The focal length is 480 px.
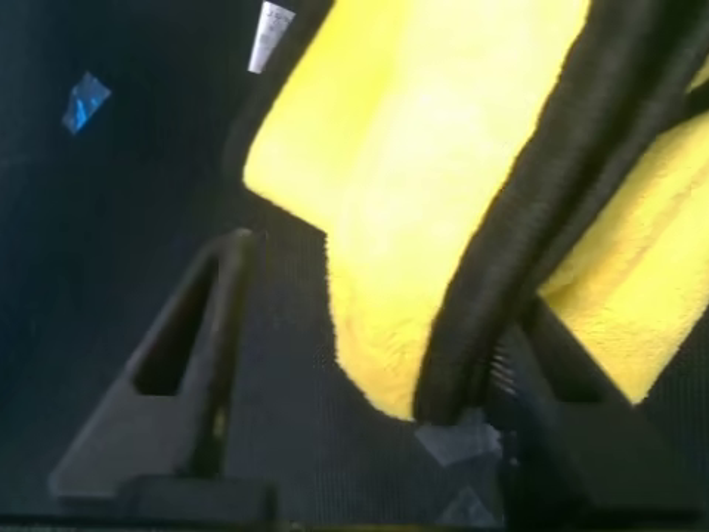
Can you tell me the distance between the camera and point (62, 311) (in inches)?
7.91

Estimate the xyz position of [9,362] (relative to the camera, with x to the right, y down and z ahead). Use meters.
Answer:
(-0.161, 0.045, 0.208)

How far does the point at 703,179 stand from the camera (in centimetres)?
10.8

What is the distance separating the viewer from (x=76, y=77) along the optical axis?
0.198 meters

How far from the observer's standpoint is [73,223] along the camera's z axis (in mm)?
199

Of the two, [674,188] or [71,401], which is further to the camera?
[71,401]

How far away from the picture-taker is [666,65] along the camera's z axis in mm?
86

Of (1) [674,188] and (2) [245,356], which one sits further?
(2) [245,356]

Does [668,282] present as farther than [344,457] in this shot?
No

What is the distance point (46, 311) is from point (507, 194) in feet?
0.668

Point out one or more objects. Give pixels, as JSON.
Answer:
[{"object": "yellow towel", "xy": [433, 176]}]

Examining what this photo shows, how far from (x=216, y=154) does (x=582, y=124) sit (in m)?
0.134

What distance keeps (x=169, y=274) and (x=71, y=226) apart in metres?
0.055

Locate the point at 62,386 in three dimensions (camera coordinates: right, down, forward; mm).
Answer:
(-130, 54, 201)

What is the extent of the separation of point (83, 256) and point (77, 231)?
0.45 inches

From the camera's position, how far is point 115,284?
0.194 metres

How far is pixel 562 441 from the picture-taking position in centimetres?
7.5

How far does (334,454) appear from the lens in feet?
0.566
